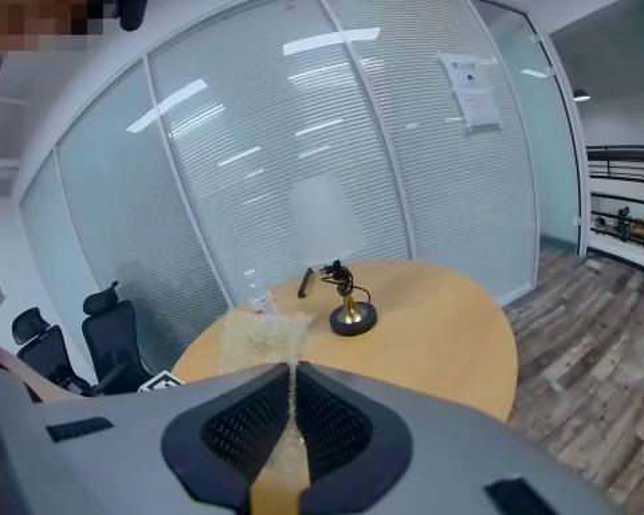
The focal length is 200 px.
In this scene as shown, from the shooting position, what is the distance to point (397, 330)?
1.516 feet

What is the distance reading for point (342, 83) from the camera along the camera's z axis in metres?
0.887

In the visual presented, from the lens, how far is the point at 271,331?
11.2 centimetres

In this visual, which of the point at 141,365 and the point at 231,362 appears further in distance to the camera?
the point at 141,365

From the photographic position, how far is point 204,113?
0.862 m

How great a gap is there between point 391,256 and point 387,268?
1.067 feet

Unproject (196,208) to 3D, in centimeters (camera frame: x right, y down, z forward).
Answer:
(-69.3, -28.3, 98.8)

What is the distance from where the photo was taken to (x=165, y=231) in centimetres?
99.9

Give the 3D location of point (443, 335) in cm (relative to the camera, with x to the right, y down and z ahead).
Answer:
(26.7, 16.6, 39.5)

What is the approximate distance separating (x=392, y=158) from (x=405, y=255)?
0.520 metres

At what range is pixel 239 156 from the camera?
0.943 meters

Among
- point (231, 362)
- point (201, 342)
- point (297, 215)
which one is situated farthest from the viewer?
point (201, 342)

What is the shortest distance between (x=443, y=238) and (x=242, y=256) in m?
1.151

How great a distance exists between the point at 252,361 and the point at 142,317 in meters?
1.651

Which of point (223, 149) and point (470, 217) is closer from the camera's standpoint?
point (223, 149)

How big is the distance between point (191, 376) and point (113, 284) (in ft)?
3.468

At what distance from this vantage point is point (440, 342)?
38.0 cm

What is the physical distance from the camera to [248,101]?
2.865 ft

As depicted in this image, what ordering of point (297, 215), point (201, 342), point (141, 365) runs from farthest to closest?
point (141, 365) > point (201, 342) > point (297, 215)

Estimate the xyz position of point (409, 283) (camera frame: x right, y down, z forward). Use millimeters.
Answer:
(293, 85, 651)

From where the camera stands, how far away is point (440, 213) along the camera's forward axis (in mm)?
1065

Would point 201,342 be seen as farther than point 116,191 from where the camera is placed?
No

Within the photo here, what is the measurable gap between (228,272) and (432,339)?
3.427ft
